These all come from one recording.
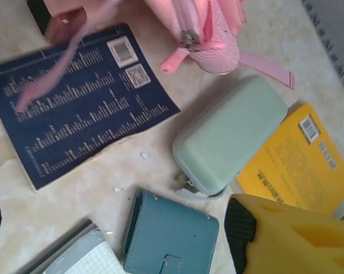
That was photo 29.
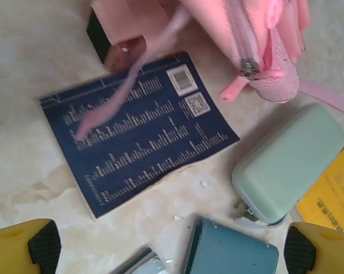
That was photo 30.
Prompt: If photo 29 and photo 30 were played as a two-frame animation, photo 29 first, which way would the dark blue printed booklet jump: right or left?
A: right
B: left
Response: A: right

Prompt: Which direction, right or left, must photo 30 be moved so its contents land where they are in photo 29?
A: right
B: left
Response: B: left

